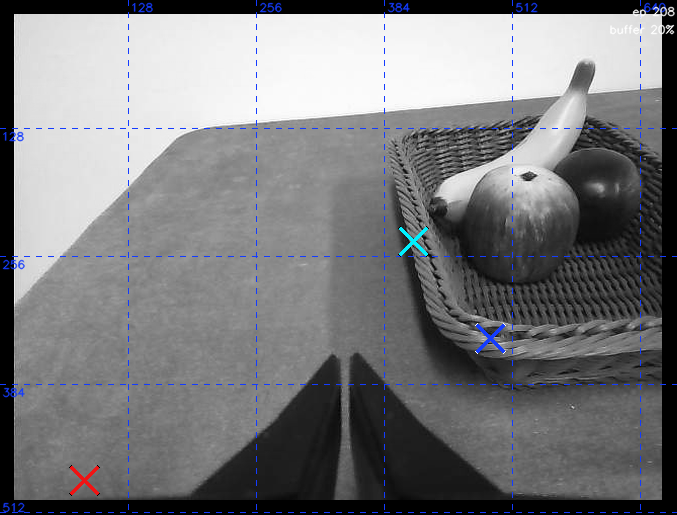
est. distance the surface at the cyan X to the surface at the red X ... 22 cm
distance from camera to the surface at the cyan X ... 28 cm
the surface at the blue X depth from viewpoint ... 21 cm
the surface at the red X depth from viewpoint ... 23 cm
